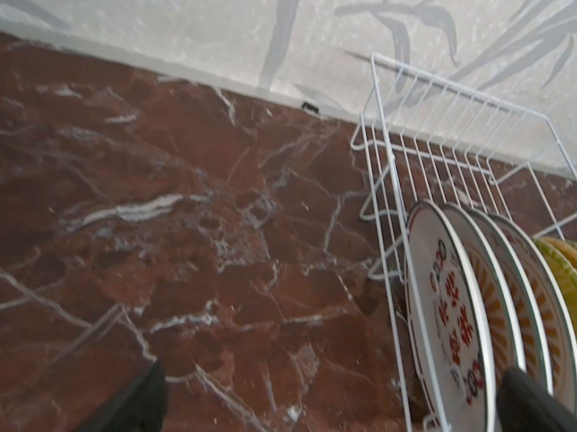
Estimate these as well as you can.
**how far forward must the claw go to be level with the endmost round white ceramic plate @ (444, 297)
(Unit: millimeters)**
166

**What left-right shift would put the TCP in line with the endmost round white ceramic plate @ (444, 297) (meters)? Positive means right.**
0.095

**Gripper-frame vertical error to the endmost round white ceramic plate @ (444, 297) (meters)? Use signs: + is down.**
0.127

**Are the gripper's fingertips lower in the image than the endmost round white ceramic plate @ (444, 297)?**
yes

